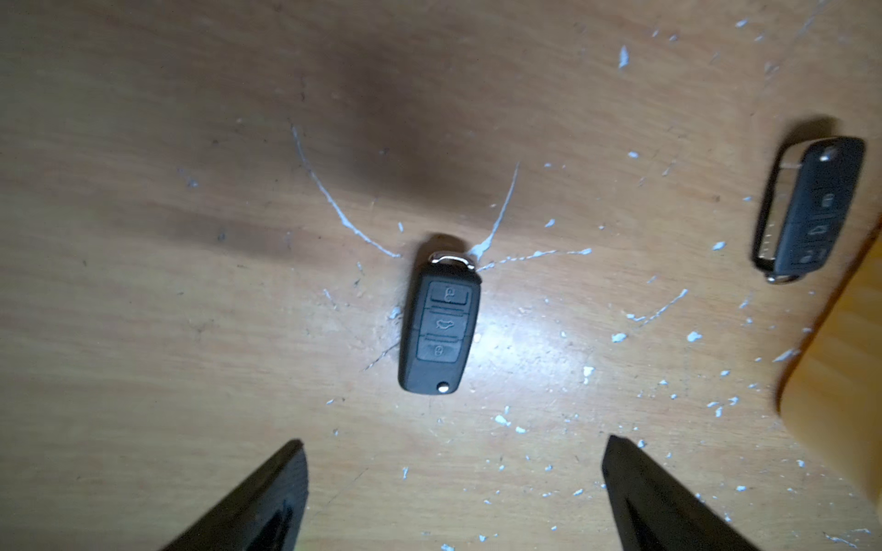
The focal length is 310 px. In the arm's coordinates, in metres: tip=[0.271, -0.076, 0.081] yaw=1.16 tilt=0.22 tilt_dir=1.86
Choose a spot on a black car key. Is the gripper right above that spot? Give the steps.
Black car key: at (442, 308)
Spot straight below the gripper: (432, 351)
Offset right in the picture: about 0.005 m
Offset up in the picture: about 0.021 m
Picture right, in the arm's axes = (cos(yaw), sin(yaw)) = (cos(1.16), sin(1.16)) = (0.399, 0.917)
Picture up, in the arm's axes = (-sin(yaw), cos(yaw)) = (-0.917, 0.399)
Move = offset right * picture right + offset up * picture up = 0.005 * (0.399, 0.917) + 0.021 * (-0.917, 0.399) = (-0.017, 0.013) m
Target = tip + move = (0.271, -0.076) + (-0.017, 0.013) = (0.254, -0.063) m
Distance to move = sqrt((-0.017)^2 + 0.013^2) = 0.021 m
Lined up (within 0.02 m)? 0.021 >= 0.02, so no
